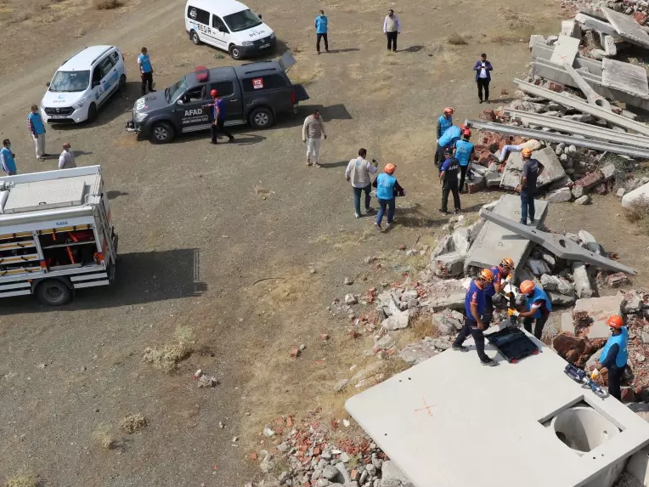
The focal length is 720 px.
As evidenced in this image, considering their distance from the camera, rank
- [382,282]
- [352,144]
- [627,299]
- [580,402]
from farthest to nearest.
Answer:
[352,144] → [382,282] → [627,299] → [580,402]

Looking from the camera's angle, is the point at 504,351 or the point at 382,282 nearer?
the point at 504,351

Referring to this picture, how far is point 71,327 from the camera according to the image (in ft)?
43.5

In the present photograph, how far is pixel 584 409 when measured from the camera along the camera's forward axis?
903cm

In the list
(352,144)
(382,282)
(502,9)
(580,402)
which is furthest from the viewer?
(502,9)

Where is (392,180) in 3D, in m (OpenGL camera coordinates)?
(1.37, 1.27, -14.41)

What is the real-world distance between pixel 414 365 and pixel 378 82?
13.4 meters

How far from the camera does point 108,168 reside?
18582 millimetres

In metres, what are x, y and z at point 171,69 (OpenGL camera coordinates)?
(-5.07, 5.78, -24.02)

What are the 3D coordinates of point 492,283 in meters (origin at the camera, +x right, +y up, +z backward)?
(2.33, -0.55, -9.83)

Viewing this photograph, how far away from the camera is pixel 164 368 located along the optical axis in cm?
1198

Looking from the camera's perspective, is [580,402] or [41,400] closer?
[580,402]

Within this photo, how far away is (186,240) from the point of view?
15.4 metres

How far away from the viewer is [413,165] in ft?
57.7

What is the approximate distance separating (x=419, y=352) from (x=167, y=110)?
11.4 meters

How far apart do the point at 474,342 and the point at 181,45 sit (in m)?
19.3

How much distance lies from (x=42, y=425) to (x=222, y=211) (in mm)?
6547

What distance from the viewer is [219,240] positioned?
603 inches

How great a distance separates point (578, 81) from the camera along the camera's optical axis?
18746mm

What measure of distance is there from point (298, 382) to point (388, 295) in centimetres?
242

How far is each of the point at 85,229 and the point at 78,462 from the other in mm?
4289

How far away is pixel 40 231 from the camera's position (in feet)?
42.5

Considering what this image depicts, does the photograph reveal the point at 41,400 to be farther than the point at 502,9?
No
